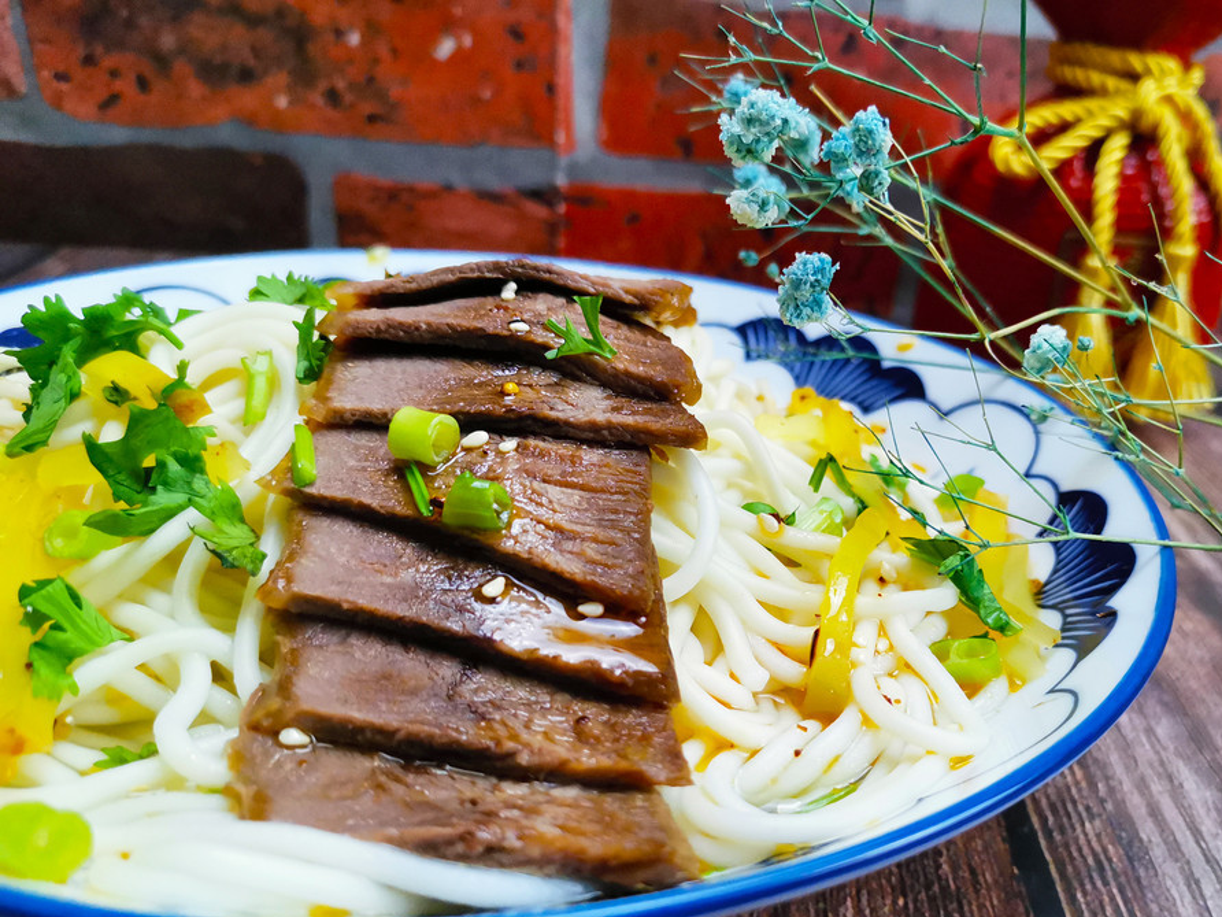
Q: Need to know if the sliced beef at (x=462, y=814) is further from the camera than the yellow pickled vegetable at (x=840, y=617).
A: no
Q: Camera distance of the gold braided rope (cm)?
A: 29.9 cm
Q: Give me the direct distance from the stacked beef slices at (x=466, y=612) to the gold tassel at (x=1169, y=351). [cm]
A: 21.3 cm
